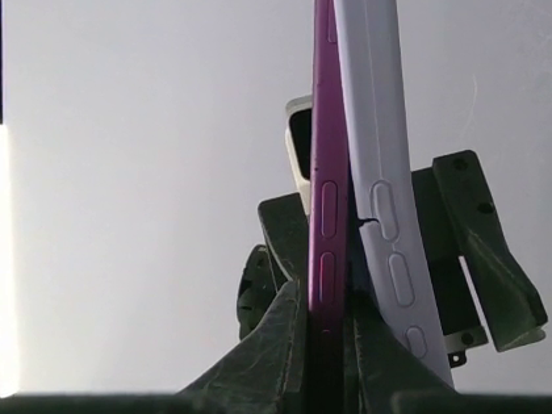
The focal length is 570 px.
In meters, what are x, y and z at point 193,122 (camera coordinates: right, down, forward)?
(-0.104, -0.108, 0.760)

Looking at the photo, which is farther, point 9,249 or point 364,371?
point 9,249

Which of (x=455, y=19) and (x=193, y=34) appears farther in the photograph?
(x=193, y=34)

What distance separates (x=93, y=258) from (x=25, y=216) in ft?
0.376

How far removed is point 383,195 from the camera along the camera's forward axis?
108mm

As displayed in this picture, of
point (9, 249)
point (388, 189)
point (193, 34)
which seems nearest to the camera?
point (388, 189)

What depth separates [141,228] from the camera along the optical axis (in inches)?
31.63

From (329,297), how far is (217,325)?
707mm

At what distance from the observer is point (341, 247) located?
0.111 metres

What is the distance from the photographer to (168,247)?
79.8 cm

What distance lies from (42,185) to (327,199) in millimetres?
792

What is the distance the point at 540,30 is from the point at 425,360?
0.638 meters

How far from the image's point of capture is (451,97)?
67.1 cm

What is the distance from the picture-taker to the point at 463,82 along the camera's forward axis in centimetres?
66.5

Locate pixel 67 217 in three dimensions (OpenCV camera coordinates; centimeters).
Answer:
(-28.8, 1.6, 82.9)

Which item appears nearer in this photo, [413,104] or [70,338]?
[413,104]

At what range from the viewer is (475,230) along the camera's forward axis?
238 millimetres

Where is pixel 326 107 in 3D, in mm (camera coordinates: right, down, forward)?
(10, -20, 112)

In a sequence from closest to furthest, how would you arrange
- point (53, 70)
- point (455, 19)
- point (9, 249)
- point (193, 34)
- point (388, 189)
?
point (388, 189)
point (455, 19)
point (193, 34)
point (53, 70)
point (9, 249)

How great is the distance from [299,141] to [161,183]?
0.506 metres

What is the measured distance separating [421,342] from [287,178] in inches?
24.97

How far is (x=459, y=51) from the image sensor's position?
2.166 feet

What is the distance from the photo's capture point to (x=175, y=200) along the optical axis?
30.86 inches
